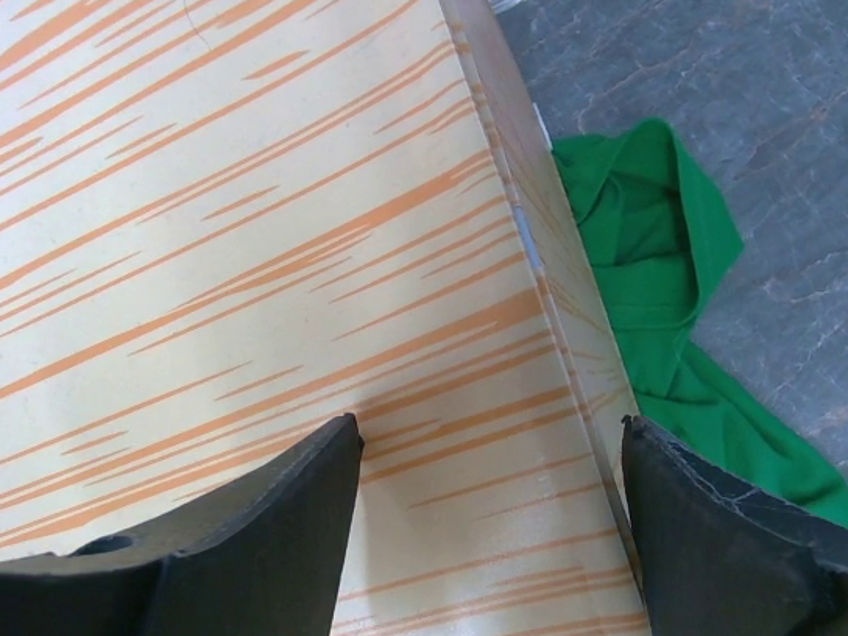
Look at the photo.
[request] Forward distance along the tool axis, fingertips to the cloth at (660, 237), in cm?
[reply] 26.3
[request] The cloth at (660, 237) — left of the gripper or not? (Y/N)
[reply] N
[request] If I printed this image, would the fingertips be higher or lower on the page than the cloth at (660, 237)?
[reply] lower
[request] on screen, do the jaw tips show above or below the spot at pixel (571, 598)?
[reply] above
